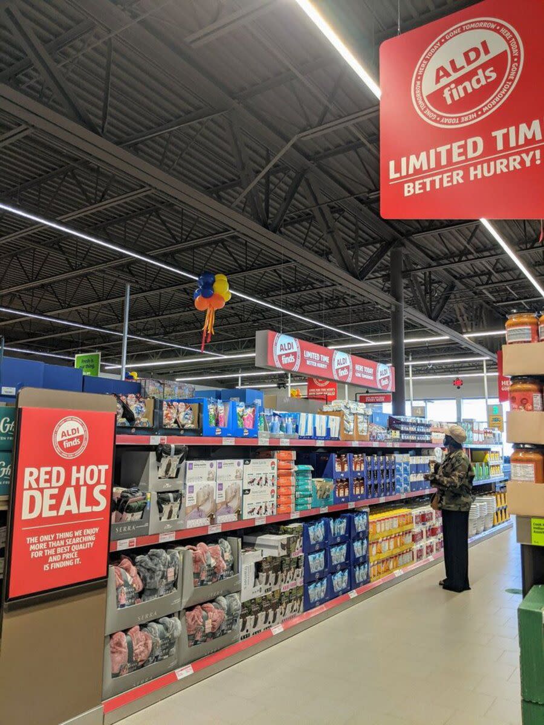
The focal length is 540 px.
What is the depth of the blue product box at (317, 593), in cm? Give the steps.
Endpoints: (330, 576), (305, 610)
Real size: about 39.0 cm
Size in pixels = sqrt((330 - 305)^2 + (610 - 576)^2) = 42 px
Depth = focal length * real size / size in pixels = 540 * 39.0 / 42 = 501.4 cm
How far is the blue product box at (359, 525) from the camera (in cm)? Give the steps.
Endpoints: (358, 510), (359, 540)
Real size: about 30.7 cm
Size in pixels = sqrt((359 - 358)^2 + (540 - 510)^2) = 30 px
Depth = focal length * real size / size in pixels = 540 * 30.7 / 30 = 552.6 cm
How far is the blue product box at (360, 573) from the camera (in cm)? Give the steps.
Endpoints: (368, 562), (351, 588)
Real size: about 32.5 cm
Size in pixels = sqrt((368 - 351)^2 + (588 - 562)^2) = 31 px
Depth = focal length * real size / size in pixels = 540 * 32.5 / 31 = 566.1 cm
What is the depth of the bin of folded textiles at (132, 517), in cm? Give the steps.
Endpoints: (130, 487), (130, 538)
Real size: about 31.1 cm
Size in pixels = 538 - 487 = 51 px
Depth = focal length * real size / size in pixels = 540 * 31.1 / 51 = 329.3 cm
